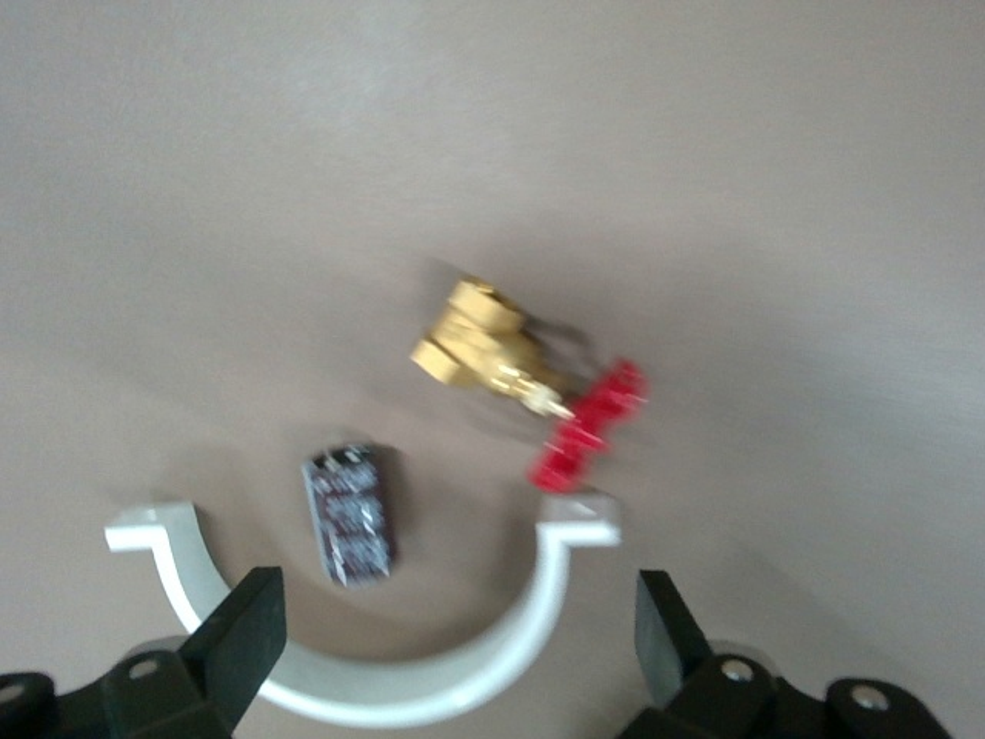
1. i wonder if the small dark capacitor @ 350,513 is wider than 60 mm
no
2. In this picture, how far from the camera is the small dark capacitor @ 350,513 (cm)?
21.8 cm
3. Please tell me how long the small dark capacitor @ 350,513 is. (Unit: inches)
2.0 in
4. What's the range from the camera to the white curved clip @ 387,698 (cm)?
24.8 cm
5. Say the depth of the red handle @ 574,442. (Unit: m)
0.182 m
